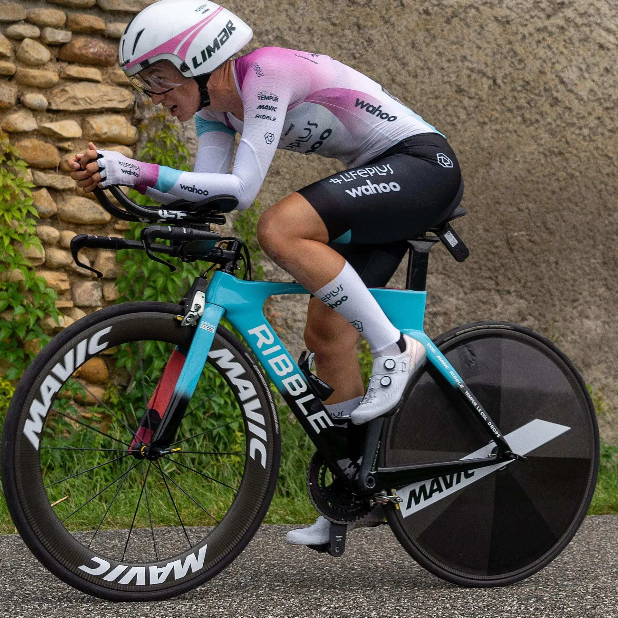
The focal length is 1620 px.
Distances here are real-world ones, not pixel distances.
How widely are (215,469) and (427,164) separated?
131 inches

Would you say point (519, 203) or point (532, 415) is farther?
point (519, 203)

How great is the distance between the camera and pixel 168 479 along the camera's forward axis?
5741mm

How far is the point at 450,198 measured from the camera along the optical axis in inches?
210

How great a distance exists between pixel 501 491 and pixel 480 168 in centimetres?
429

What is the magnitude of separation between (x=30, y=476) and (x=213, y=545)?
68 cm

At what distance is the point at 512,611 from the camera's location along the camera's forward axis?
4.95 m

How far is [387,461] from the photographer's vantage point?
540 cm

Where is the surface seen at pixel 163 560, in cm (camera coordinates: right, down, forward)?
(-43, 75, 478)

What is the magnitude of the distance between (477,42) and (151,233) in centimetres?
530

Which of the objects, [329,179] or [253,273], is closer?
[329,179]

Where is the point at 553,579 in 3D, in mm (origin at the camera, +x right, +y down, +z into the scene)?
(855, 946, 5660)

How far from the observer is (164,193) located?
15.8 ft

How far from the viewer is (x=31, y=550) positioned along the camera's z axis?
4.54 metres

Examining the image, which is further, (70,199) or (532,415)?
(70,199)

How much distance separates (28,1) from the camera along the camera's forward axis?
27.2 ft

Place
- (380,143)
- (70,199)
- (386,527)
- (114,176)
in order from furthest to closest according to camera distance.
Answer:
(70,199)
(386,527)
(380,143)
(114,176)

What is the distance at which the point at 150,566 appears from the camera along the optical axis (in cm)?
475

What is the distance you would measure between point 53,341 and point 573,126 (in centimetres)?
591

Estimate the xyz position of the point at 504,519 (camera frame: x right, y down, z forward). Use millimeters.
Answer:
(678, 730, 5609)

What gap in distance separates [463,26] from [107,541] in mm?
4519

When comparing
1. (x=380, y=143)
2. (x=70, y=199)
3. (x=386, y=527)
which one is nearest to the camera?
(x=380, y=143)

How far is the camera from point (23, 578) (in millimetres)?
5272
